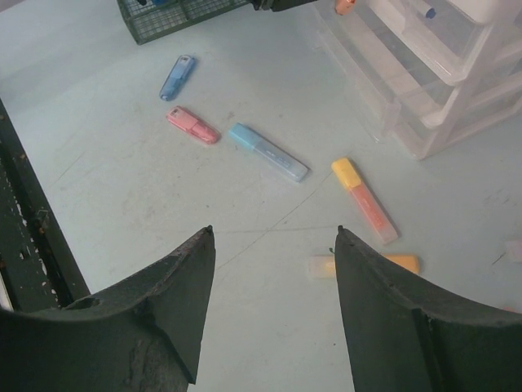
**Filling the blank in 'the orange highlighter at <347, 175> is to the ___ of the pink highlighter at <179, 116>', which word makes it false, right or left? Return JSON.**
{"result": "left"}

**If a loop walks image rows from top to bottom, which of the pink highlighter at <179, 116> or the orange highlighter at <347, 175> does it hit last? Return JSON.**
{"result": "the orange highlighter"}

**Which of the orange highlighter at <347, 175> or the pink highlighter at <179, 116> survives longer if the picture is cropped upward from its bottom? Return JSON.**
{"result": "the pink highlighter"}

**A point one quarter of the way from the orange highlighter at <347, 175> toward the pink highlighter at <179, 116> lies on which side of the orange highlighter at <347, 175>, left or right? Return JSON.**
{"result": "left"}

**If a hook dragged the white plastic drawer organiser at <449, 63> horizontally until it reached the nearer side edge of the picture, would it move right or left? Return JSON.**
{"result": "right"}

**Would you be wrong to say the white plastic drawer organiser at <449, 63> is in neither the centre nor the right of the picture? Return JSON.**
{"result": "yes"}

